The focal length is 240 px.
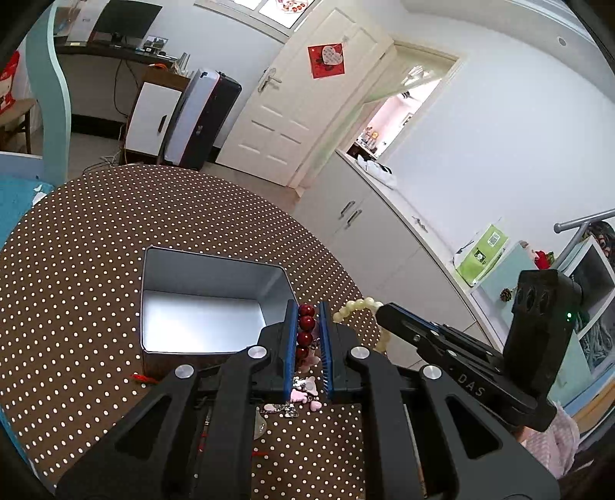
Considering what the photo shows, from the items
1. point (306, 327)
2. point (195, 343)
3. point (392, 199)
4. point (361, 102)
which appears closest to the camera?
point (306, 327)

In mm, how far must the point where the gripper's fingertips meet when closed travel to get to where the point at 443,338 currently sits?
108

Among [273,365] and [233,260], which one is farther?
[233,260]

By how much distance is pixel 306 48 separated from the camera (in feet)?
4.772

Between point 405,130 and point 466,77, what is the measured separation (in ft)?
2.283

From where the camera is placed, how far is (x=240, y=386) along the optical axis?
60 mm

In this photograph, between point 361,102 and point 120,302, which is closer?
point 120,302

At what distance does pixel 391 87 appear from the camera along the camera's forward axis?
1793 millimetres

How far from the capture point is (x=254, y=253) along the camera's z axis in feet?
1.138

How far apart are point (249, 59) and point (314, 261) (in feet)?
6.372

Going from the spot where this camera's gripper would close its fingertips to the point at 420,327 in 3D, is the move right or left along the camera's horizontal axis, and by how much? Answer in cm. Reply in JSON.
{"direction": "right", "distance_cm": 8.3}

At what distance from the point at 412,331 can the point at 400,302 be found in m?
0.835

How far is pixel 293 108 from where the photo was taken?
73.66 inches

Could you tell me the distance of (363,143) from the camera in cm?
452.6

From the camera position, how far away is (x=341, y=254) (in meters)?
1.186

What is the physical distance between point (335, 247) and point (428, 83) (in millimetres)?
1759

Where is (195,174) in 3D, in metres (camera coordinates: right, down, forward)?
(-0.216, -0.143, 0.401)

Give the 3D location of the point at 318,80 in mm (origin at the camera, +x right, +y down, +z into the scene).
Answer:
(87, -1505, 1722)

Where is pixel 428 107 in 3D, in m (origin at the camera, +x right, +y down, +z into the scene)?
(0.867, -1.018, 1.325)

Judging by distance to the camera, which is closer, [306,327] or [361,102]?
[306,327]

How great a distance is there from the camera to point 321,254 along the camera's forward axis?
45.6cm

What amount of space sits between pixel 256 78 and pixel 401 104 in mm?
3384

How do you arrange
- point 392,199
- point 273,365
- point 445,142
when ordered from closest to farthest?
point 273,365
point 392,199
point 445,142

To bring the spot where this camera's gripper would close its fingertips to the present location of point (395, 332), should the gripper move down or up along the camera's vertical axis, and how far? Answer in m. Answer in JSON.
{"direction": "down", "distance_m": 0.027}

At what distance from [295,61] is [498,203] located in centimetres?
184.0

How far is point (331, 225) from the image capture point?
4.139 ft

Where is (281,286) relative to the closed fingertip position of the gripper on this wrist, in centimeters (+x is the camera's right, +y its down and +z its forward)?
(-2.8, 0.6, 12.3)
